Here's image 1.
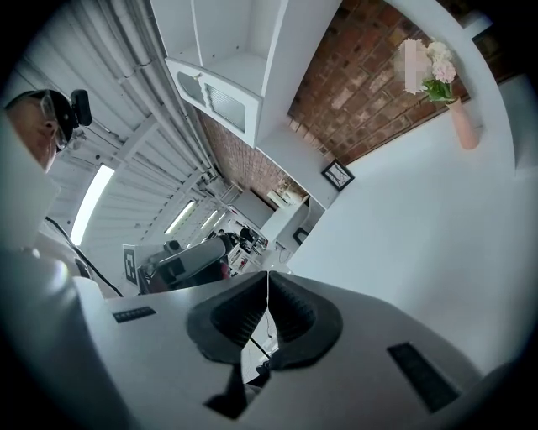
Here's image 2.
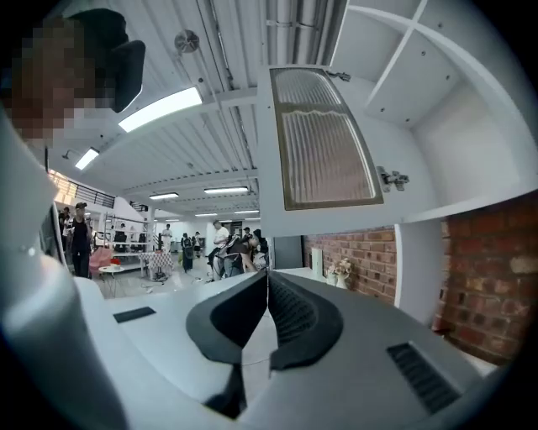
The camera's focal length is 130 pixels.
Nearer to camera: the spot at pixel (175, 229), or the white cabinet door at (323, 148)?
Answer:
The white cabinet door at (323, 148).
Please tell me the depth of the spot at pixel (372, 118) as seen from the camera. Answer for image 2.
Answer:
Around 24.9 cm.
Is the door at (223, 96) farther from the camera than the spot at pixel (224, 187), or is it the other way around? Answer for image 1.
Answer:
The spot at pixel (224, 187).
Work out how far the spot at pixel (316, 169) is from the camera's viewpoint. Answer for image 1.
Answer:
Around 65.7 cm.
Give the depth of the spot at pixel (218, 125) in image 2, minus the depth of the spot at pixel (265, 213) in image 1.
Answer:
-105.2 cm.
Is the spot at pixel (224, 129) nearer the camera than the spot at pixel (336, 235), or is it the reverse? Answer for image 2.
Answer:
The spot at pixel (336, 235).
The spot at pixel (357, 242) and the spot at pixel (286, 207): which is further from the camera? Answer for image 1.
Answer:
The spot at pixel (286, 207).
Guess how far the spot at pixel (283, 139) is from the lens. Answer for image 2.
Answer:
Around 26.0 cm.
